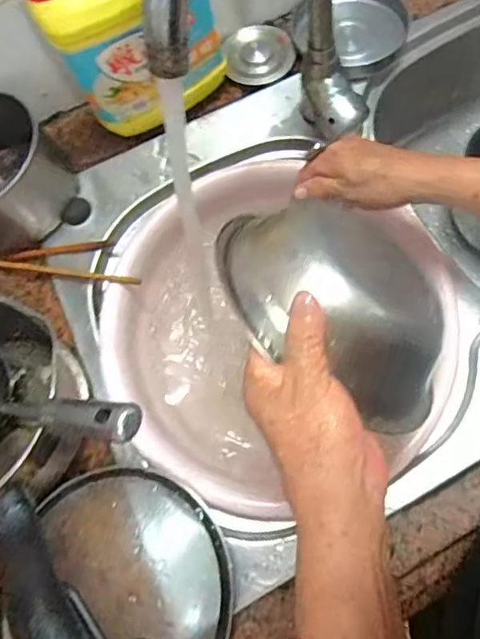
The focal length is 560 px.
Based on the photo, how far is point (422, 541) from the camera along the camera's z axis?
459 millimetres

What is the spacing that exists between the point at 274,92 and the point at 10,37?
287mm

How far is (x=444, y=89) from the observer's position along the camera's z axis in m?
0.695

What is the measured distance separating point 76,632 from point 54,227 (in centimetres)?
35.2

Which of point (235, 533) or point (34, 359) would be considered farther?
point (34, 359)

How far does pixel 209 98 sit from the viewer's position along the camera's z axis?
1.973 feet

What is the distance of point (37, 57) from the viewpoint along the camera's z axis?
593 mm

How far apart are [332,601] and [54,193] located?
1.512ft

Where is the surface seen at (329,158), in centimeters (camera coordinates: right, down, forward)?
(7.3, -13.2, 43.4)

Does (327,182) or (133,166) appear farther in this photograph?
(133,166)

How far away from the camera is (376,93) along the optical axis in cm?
58.0

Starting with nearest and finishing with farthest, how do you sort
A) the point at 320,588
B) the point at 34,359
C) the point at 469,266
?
the point at 320,588
the point at 34,359
the point at 469,266

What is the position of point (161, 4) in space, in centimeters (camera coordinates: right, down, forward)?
(-3.9, -15.4, 25.3)

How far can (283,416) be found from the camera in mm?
292

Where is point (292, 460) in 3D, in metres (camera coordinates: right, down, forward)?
(0.027, 0.066, 0.289)

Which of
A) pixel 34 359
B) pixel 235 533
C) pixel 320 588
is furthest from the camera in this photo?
pixel 34 359

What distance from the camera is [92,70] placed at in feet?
1.628

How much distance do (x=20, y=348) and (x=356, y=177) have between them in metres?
0.344

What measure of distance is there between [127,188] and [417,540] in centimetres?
41.9

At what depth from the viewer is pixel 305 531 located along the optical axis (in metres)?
0.281

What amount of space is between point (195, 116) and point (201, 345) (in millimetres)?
250

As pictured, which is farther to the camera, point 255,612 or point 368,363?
point 255,612

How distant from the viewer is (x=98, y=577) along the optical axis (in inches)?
18.07
